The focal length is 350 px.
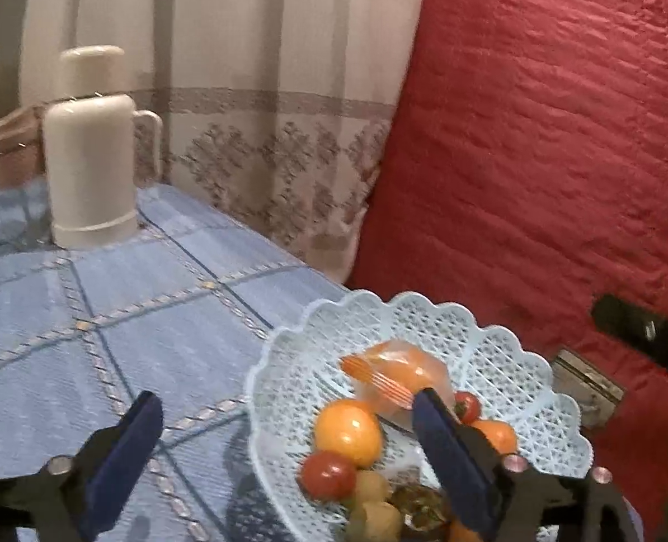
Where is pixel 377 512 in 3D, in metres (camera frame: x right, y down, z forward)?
(0.024, 0.106, 0.126)

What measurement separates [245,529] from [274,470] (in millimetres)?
46

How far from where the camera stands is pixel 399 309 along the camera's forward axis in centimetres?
26.2

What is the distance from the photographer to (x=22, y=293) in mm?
235

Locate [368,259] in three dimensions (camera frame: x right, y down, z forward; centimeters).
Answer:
(12.0, -4.0, 117.2)

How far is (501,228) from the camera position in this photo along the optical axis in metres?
0.879

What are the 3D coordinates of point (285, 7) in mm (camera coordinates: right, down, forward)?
(-81, -590, 595)

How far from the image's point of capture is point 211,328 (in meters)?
0.267

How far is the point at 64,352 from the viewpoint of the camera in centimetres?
19.9

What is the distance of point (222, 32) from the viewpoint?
0.534 meters

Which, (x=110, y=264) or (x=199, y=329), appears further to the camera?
(x=110, y=264)

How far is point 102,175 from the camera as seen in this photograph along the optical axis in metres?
0.319

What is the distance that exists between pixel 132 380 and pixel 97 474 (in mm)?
174

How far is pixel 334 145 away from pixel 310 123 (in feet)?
0.414

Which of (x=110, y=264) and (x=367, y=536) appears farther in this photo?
(x=110, y=264)

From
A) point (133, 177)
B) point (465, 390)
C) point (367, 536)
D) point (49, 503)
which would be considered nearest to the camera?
point (49, 503)

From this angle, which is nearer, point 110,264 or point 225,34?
point 110,264

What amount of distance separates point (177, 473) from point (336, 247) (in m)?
0.947

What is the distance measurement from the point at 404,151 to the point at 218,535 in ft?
3.640

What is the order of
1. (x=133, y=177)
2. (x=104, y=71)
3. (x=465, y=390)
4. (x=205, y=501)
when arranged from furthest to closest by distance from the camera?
1. (x=133, y=177)
2. (x=104, y=71)
3. (x=465, y=390)
4. (x=205, y=501)

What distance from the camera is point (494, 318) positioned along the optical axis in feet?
2.961

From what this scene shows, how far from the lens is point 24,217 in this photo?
315 mm

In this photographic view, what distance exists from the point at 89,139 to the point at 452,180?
924mm
